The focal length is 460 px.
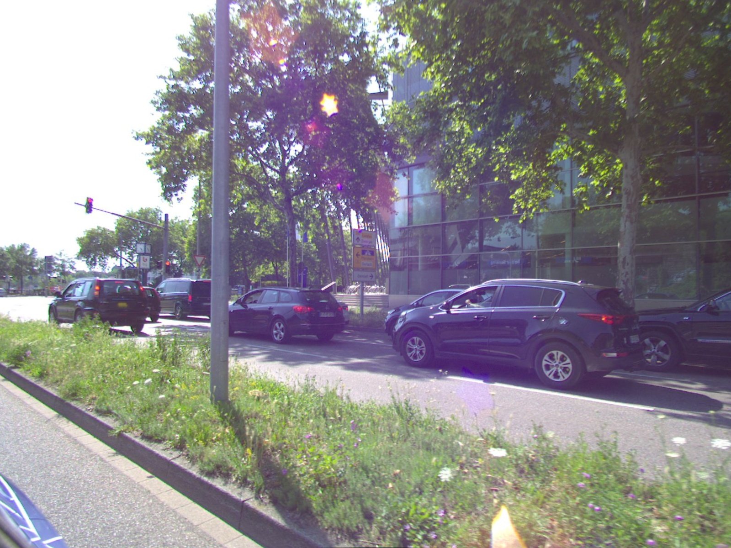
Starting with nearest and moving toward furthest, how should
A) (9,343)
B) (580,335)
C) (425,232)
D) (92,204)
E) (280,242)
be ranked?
(580,335) < (9,343) < (92,204) < (425,232) < (280,242)

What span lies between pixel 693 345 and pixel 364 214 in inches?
678

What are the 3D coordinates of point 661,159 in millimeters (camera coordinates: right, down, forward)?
(10858, -4070, 16401)

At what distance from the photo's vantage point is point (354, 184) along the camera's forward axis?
958 inches

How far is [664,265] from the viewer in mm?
19859

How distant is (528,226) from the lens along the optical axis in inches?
1279

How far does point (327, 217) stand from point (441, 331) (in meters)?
19.5

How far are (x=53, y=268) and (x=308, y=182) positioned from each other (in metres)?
78.2

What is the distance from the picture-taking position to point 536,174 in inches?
718

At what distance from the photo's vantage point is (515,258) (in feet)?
237

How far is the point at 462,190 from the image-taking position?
55.3 feet

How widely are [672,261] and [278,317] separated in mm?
17696

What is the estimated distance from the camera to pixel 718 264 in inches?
730

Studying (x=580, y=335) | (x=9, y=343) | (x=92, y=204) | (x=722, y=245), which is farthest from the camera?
(x=92, y=204)

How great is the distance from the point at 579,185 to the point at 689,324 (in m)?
9.70

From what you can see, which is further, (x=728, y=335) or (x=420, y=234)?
(x=420, y=234)

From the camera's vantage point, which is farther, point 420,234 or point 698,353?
point 420,234

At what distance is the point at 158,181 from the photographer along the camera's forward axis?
20.9m

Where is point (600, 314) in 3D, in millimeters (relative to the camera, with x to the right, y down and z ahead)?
(3378, 568, 6473)

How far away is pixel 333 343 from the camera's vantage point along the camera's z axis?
39.1 feet

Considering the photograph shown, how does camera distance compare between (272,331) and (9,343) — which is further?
(272,331)

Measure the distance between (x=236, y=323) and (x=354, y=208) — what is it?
12.1 meters

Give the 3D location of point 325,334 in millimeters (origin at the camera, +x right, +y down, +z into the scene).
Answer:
(-1138, 1655, 12907)
